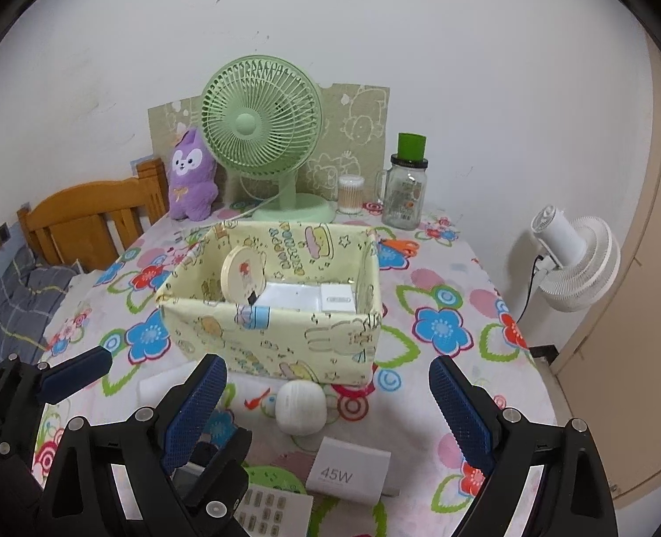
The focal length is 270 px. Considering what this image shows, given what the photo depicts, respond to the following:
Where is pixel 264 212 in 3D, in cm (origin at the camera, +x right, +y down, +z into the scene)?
(-13.4, -11.5, 53.3)

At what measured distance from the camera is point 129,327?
0.969ft

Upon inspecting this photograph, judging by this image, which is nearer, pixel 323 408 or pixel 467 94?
pixel 323 408

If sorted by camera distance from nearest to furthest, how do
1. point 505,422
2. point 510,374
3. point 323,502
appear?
point 505,422, point 323,502, point 510,374

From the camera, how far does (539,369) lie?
0.996 m

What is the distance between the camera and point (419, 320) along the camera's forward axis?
0.323 meters

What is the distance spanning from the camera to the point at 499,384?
239mm

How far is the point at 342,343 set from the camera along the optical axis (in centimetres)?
20.3

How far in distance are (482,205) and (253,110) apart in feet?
1.969

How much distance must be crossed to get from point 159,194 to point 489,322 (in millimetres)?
765

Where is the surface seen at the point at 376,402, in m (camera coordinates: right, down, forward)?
(0.044, 0.127, 0.233)

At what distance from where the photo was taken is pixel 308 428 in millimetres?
199

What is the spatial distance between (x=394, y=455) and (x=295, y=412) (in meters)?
0.095

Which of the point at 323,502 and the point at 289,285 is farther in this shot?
the point at 289,285

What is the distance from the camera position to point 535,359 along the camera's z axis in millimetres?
1048

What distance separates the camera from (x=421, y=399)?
0.764 feet

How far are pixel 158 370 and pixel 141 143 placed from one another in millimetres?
630

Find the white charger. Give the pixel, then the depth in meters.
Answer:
[350,470], 0.158 meters
